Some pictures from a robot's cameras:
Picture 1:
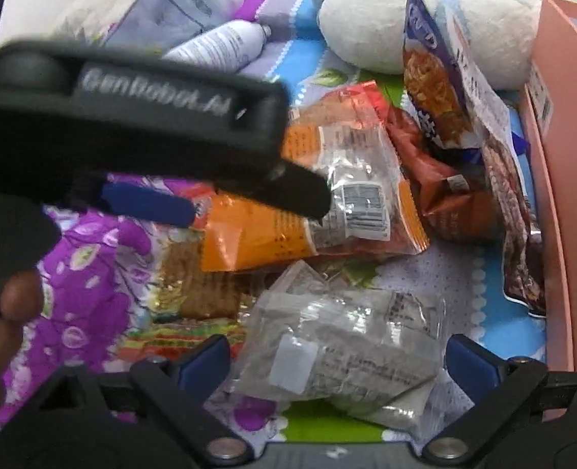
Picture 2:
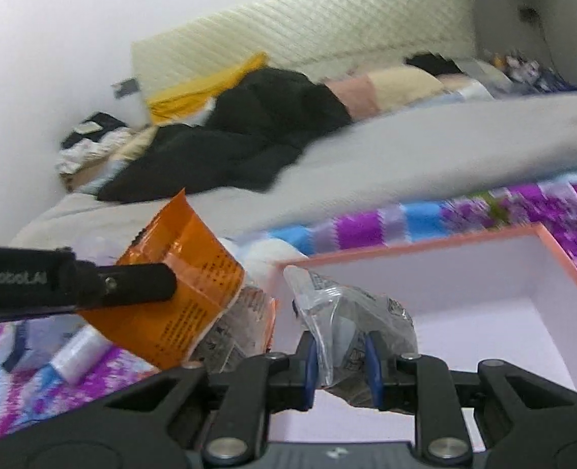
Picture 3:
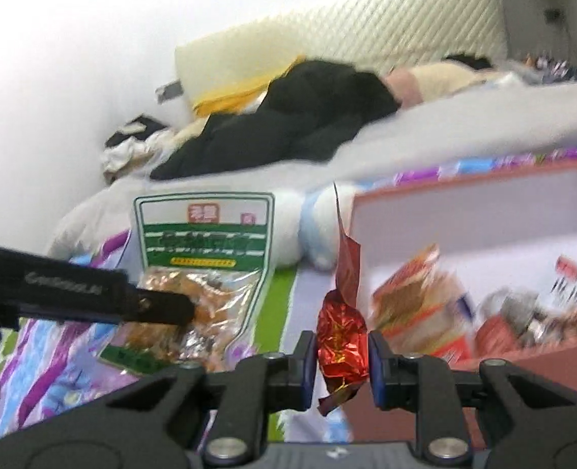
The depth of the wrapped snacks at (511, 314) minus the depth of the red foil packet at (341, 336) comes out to twenty centimetres.
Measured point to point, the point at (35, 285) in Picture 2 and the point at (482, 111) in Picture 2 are one hundred centimetres apart.
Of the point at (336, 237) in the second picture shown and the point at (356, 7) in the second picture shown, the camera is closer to the point at (336, 237) in the second picture shown.
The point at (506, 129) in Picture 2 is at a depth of seventy-four centimetres.
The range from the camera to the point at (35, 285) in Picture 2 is eleven centimetres.
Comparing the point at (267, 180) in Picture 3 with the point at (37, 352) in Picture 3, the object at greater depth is the point at (267, 180) in Picture 3.
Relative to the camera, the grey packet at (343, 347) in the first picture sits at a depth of fourteen centimetres.
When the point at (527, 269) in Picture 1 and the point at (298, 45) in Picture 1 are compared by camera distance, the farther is the point at (298, 45) in Picture 1.
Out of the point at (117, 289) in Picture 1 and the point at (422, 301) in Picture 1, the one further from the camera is the point at (117, 289) in Picture 1.
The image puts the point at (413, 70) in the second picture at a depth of one hundred fifteen centimetres.
